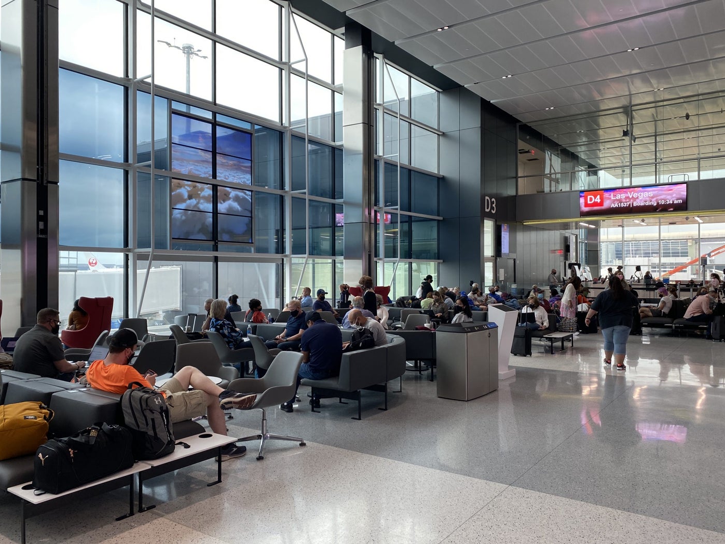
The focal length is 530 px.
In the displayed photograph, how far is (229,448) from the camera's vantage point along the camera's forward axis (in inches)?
180

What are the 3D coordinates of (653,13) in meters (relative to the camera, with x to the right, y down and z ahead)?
(6.39, -5.66, 11.57)

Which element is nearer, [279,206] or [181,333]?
[181,333]

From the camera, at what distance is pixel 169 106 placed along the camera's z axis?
10.7m

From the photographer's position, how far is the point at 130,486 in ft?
11.3

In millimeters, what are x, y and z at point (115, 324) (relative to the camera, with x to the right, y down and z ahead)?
(-4560, 974, 9768)

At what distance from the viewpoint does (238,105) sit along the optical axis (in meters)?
12.3

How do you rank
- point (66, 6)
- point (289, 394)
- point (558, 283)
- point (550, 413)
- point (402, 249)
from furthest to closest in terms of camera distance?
point (558, 283) > point (402, 249) > point (66, 6) > point (550, 413) > point (289, 394)

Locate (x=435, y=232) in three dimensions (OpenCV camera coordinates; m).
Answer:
(2.79, -1.52, 20.15)

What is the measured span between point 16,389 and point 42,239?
14.7 ft

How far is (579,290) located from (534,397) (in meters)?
7.36

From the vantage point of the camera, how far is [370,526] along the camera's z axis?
3.30m

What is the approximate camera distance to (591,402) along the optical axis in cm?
648

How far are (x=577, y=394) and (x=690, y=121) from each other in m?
15.6

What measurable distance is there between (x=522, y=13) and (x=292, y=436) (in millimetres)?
10576

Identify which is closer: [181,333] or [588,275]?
[181,333]

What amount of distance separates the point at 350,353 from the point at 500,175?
55.0ft

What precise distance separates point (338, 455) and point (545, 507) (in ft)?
5.87

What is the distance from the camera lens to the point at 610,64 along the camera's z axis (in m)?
14.7

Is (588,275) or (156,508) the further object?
(588,275)

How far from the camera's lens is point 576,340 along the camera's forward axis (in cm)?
1255

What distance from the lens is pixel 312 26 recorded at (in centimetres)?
1445

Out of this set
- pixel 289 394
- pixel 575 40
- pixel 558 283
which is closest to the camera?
pixel 289 394
